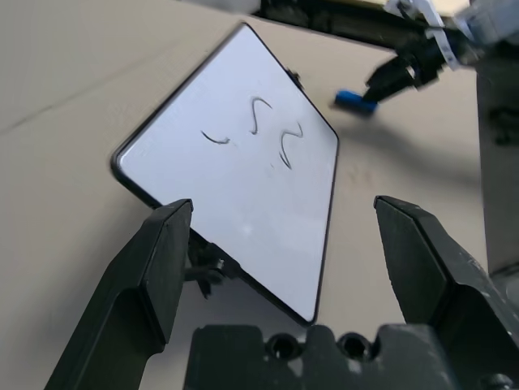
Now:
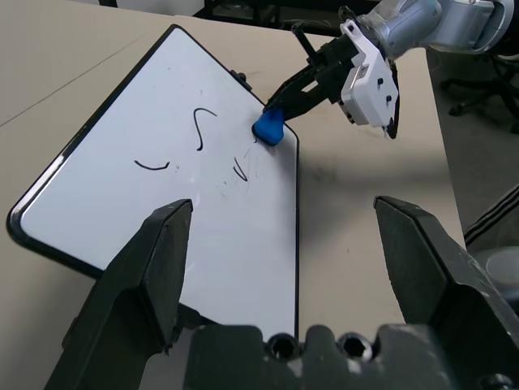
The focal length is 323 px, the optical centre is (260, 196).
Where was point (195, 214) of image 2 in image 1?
[244, 186]
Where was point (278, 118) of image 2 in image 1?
moved
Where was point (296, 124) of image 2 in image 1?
[338, 126]
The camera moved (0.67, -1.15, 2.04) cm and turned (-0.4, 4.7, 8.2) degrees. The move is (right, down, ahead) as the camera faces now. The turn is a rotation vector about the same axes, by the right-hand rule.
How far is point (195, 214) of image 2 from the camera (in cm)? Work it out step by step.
In image 1: (244, 186)
Lens distortion: small
Corrected for the turn = (244, 186) rotated by (0.4, -4.7, -8.2) degrees = (216, 188)
Disparity in y = 188 - 214 = -26 px
Pixels from centre = 188 - 196 = -8 px
Depth = (focal length * move down - pixels from centre * move ahead) / disparity = (323 * (-1.15) - (-8) * 2.04) / (-26) = (-371.45 - (-16.32)) / (-26) = -355.13 / (-26) = 13.7 cm
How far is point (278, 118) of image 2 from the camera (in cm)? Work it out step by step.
In image 1: it moved, so can't triangulate
Depth by eye ≈ 22.0 cm
